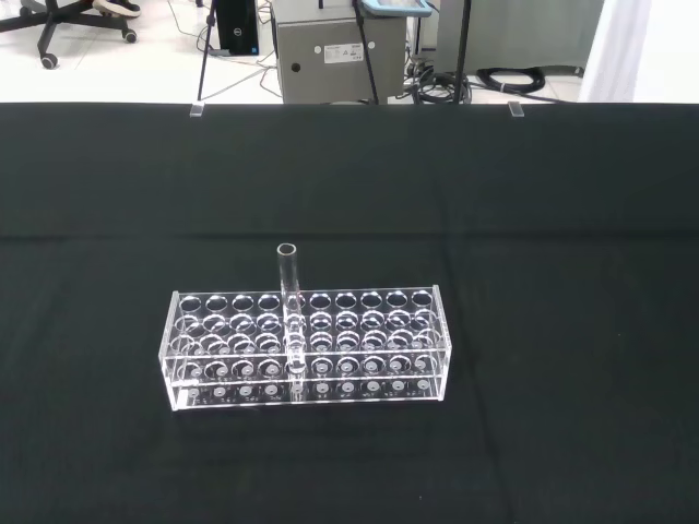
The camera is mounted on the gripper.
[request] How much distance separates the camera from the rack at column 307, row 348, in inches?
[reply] around 23.5 in
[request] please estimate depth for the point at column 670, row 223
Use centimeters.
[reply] around 84.5 cm
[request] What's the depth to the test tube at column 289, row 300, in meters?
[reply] around 0.582 m
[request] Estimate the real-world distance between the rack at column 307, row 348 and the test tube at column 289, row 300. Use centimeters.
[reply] around 4.8 cm
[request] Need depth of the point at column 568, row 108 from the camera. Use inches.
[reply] around 42.4 in
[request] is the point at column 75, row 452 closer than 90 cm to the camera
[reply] yes
